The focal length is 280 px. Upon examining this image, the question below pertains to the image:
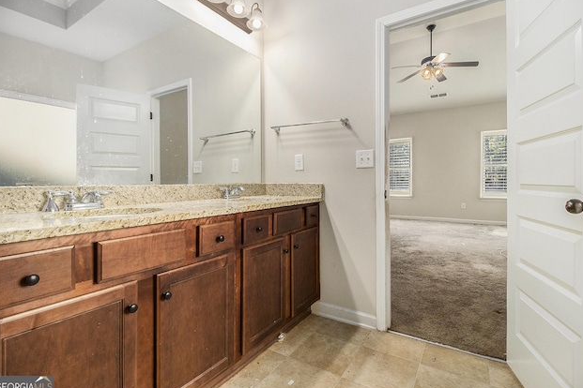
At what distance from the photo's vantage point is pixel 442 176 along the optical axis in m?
6.63

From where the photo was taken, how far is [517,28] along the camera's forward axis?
1.36m

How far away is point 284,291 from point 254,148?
1169mm

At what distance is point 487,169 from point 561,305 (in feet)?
20.3

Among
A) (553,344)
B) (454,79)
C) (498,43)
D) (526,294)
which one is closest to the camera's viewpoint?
(553,344)

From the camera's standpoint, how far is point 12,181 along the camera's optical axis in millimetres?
1138

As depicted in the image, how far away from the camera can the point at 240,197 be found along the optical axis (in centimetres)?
212

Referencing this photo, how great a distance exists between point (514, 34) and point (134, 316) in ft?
6.75

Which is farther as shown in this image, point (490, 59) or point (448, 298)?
point (490, 59)

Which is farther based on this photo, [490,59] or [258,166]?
[490,59]

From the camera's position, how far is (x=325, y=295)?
82.6 inches

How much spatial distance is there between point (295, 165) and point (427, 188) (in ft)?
18.4

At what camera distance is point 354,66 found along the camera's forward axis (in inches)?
76.5

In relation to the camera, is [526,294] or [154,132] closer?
[526,294]

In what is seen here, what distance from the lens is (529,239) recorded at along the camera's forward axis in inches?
50.3

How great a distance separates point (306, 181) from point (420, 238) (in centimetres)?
344

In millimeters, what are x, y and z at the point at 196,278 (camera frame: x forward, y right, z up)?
(1165, -387, -347)

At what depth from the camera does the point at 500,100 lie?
5974mm

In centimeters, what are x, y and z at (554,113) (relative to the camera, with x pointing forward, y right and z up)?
(110, 103, 31)

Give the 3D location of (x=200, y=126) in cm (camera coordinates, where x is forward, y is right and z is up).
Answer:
(196, -63, 47)

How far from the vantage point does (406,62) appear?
4135 mm

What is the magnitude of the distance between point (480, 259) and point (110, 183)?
155 inches

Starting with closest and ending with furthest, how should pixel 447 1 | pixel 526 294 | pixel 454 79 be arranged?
pixel 526 294
pixel 447 1
pixel 454 79
